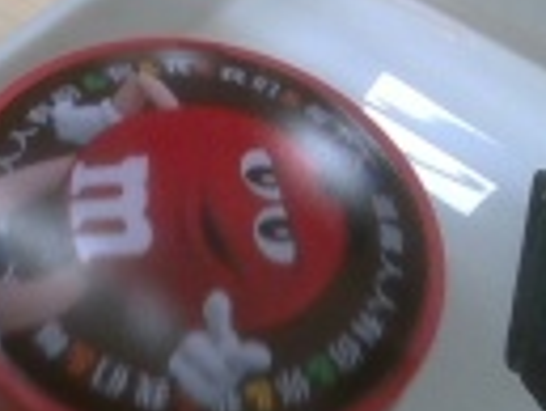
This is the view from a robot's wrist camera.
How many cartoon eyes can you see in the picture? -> There are two cartoon eyes.
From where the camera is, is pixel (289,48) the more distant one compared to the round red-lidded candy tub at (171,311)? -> yes
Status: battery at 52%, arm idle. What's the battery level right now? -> The battery is at 52%.
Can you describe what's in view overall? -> A round object with a red rim and a printed cartoon candy character fills much of the view, tilted on its side, against a pale, shiny surface. The image is blurry, with bright glare in places. A dark object pokes in at the right edge.
